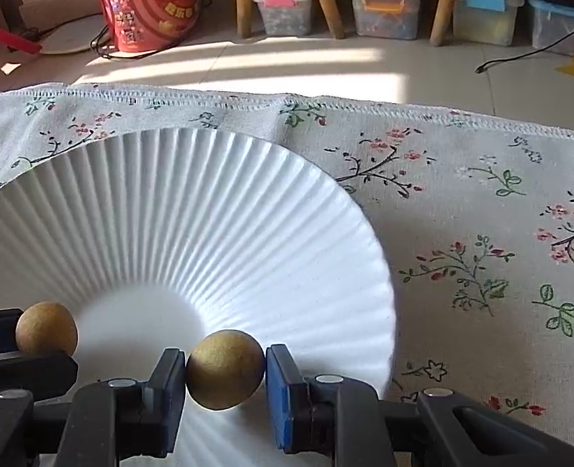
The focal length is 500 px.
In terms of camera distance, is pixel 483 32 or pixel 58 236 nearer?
pixel 58 236

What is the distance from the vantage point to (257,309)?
19.6 centimetres

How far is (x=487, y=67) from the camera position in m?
0.947

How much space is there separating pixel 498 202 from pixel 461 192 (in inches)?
0.81

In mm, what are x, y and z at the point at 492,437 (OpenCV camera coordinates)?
(35, 34, 75)

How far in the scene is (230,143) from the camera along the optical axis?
0.229m

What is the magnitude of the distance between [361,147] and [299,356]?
149 mm

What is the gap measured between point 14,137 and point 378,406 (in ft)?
1.070

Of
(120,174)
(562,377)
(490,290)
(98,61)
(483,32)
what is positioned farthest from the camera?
(98,61)

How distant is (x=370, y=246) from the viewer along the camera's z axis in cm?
17.9

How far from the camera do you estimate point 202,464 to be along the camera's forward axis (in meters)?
0.149

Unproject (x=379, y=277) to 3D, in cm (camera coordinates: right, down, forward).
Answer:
(3.2, 1.5, 16.9)

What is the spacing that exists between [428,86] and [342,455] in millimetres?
935

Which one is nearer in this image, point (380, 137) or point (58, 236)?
point (58, 236)

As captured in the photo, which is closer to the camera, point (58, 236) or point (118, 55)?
point (58, 236)

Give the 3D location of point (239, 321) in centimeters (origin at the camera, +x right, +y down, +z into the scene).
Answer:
(-1.8, 3.5, 19.7)

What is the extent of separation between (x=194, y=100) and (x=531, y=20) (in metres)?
0.962

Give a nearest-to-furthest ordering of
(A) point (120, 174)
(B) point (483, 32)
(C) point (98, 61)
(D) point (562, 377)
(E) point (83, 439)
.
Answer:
(E) point (83, 439)
(D) point (562, 377)
(A) point (120, 174)
(B) point (483, 32)
(C) point (98, 61)

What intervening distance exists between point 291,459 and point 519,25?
44.77 inches

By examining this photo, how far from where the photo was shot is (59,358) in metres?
0.165

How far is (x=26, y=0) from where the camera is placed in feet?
4.515

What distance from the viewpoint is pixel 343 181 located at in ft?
0.865

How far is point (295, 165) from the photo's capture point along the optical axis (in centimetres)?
21.4
